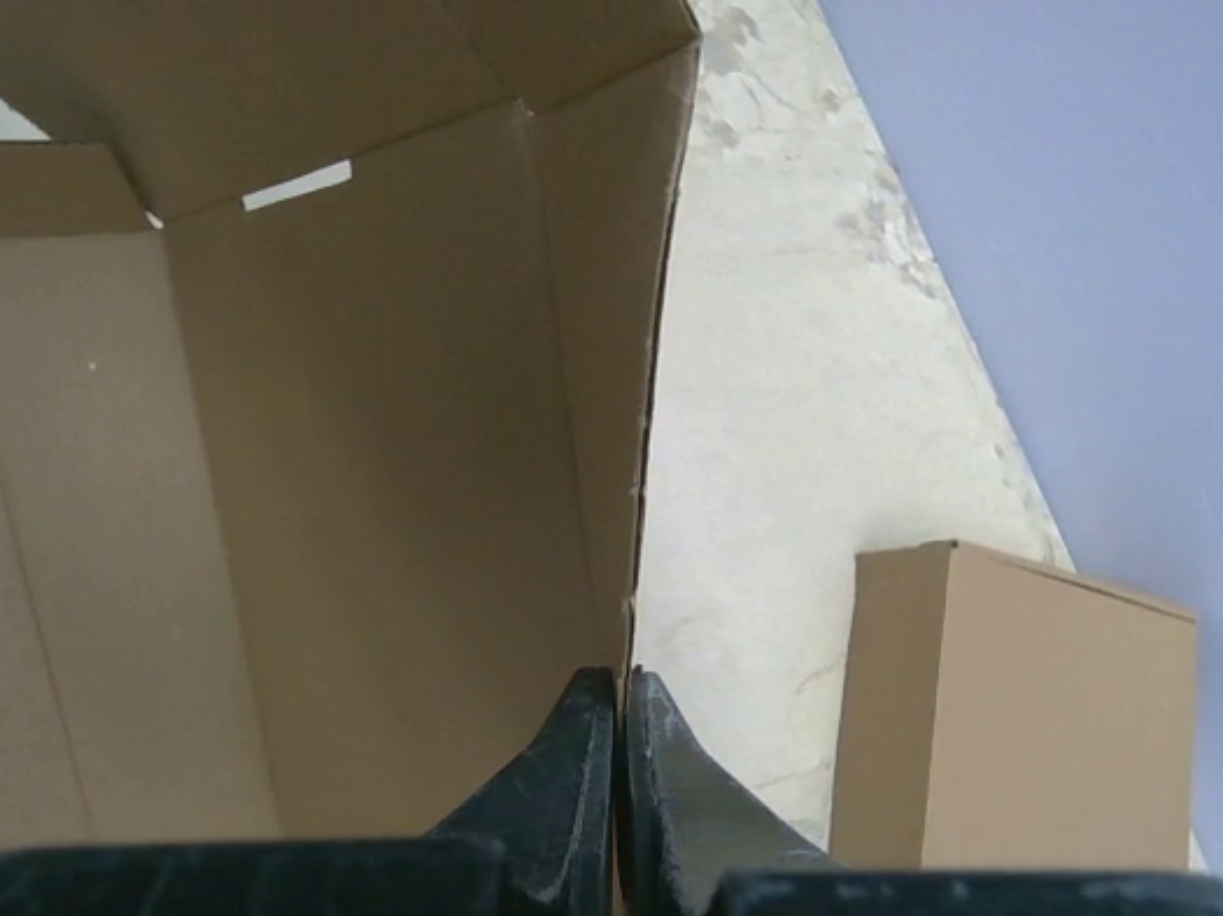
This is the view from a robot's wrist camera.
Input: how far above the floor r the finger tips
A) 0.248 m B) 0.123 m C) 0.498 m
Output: A
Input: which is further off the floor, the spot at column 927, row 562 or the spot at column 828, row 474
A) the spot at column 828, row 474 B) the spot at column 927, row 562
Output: B
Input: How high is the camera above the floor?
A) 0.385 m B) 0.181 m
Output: A
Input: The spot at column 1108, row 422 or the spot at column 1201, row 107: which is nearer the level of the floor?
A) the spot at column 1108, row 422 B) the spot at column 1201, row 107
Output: A
